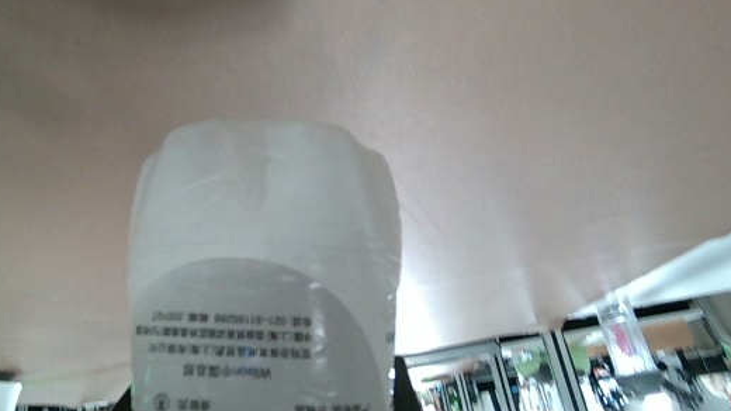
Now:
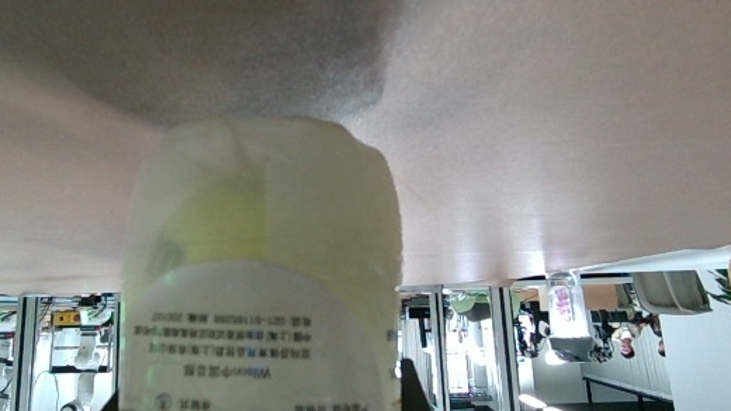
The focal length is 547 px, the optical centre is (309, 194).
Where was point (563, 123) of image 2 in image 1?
[429, 72]
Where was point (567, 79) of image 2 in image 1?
[395, 25]
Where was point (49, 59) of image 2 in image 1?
[36, 65]
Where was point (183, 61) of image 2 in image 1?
[121, 52]
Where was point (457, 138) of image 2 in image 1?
[357, 103]
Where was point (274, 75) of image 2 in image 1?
[186, 55]
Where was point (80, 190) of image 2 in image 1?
[92, 216]
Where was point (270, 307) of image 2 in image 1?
moved
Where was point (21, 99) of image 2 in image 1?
[26, 108]
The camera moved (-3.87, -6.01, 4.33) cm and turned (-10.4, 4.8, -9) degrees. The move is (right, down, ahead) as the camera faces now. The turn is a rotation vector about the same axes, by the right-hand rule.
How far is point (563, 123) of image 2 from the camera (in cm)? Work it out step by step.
Same point in image 1: (429, 72)
Lens distortion: small
Without the rotation = (429, 72) rotated by (10.4, -4.8, 9) degrees = (413, -16)
Disparity in x = 413 - 563 = -150 px
Pixels from centre = 413 - 309 = 104 px
Depth = (focal length * move right - pixels from centre * move ahead) / disparity = (547 * (-3.87) - 104 * 4.33) / (-150) = (-2116.89 - 450.32) / (-150) = -2567.21 / (-150) = 17.1 cm
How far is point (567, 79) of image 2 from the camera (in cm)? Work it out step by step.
Same point in image 1: (395, 25)
Lens distortion: small
Without the rotation = (395, 25) rotated by (10.4, -4.8, 9) degrees = (388, -75)
Disparity in x = 388 - 567 = -179 px
Pixels from centre = 388 - 309 = 79 px
Depth = (focal length * move right - pixels from centre * move ahead) / disparity = (547 * (-3.87) - 79 * 4.33) / (-179) = (-2116.89 - 342.07) / (-179) = -2458.96 / (-179) = 13.7 cm
